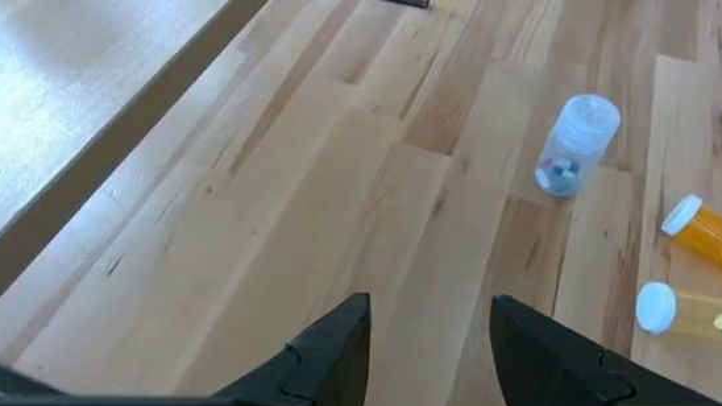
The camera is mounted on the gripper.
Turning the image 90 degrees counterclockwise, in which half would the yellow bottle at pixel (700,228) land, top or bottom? top
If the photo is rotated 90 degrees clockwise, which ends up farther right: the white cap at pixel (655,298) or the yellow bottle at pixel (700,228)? the yellow bottle
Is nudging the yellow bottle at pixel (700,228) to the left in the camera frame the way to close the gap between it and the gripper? yes
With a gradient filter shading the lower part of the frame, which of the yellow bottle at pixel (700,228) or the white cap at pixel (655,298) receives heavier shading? the white cap
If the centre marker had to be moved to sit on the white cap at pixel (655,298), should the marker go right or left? right
